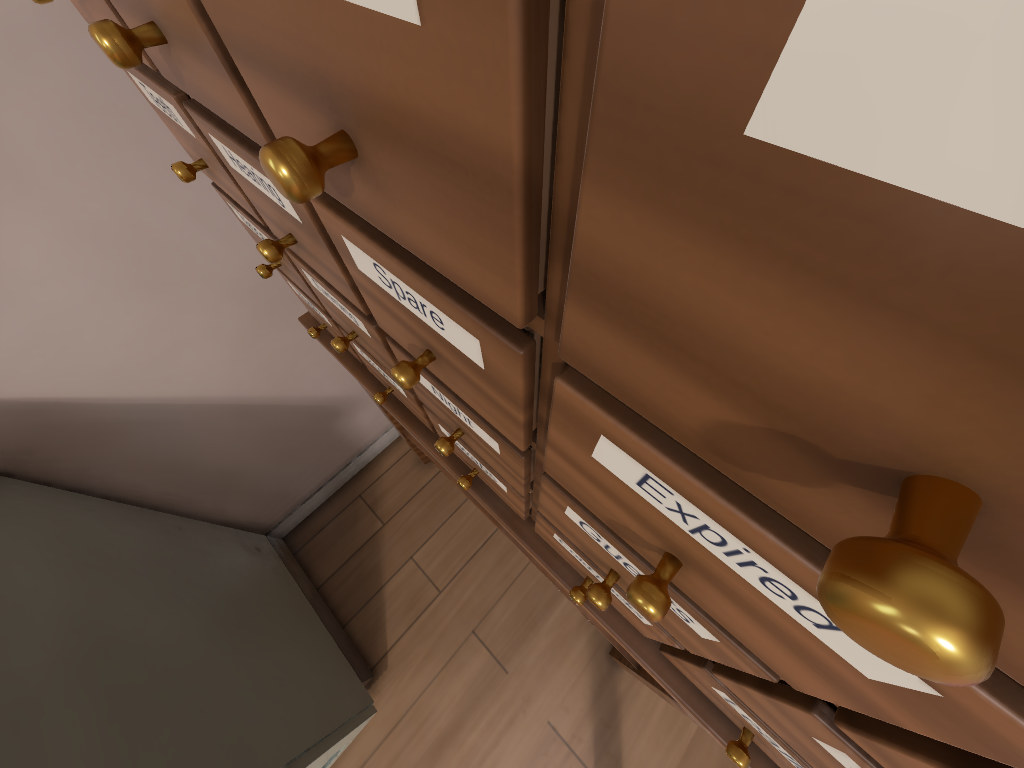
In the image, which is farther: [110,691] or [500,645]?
[500,645]

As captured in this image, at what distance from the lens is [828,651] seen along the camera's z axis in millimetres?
112

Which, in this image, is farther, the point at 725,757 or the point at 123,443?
the point at 725,757

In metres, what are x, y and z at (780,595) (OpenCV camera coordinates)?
(0.082, 0.064, 0.110)

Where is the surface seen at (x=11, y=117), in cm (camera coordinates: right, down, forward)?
(-49.4, -26.3, 35.6)

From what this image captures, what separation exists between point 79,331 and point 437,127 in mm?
696

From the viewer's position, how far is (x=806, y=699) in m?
0.169

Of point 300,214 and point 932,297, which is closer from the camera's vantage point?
point 932,297

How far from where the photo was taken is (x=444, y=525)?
1.088m

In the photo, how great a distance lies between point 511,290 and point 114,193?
61.8 centimetres

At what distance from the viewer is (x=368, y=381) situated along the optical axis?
529mm

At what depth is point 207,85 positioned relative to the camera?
17.5 cm

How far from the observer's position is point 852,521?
0.071 m

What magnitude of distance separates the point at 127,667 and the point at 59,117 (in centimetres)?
63.2

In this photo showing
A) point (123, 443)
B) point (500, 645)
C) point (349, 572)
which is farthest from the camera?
point (349, 572)

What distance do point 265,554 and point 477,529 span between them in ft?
1.819

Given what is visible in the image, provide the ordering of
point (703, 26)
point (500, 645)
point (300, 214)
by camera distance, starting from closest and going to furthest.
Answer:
point (703, 26), point (300, 214), point (500, 645)

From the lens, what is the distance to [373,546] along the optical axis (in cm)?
106.5

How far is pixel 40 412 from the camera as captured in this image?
504mm

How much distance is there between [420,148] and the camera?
8.9 cm

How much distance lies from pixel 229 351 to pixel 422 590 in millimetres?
771

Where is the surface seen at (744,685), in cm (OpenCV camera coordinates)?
(13.7, 17.8, 21.2)

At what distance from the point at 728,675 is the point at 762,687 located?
0.038 metres
